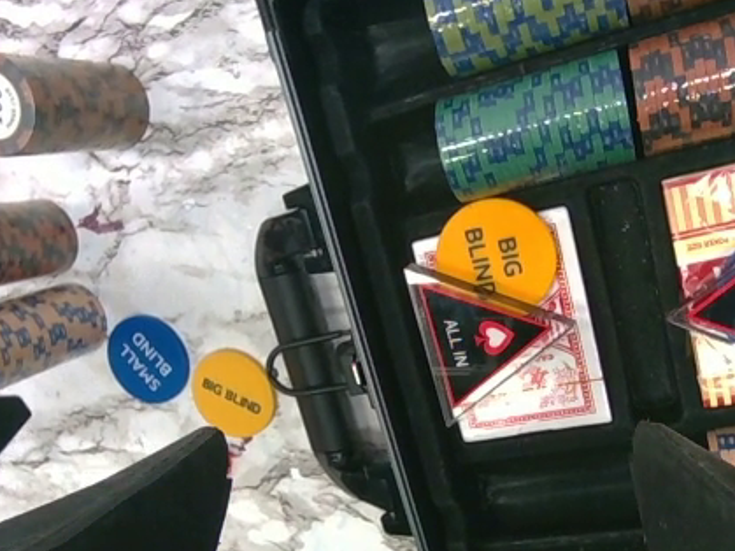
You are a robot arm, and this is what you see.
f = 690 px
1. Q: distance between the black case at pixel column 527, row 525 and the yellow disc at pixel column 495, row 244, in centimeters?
13.1 centimeters
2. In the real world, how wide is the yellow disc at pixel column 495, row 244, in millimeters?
47 millimeters
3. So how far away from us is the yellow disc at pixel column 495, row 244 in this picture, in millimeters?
272 millimeters
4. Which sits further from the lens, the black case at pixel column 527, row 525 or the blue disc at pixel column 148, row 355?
The blue disc
